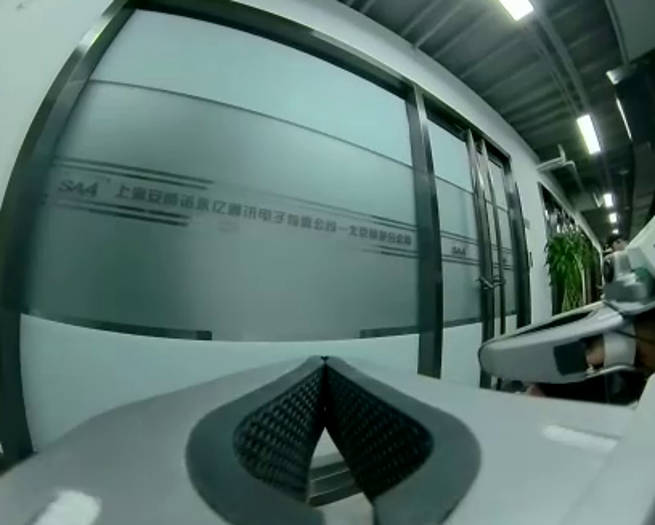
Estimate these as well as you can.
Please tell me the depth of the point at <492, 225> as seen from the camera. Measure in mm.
1884 mm.
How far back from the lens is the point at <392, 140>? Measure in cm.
144.8 cm.
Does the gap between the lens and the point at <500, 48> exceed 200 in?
Nope.
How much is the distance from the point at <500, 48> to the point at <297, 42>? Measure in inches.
89.8 in.
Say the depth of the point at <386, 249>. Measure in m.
1.325 m.
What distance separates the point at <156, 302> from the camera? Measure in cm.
79.8 cm.
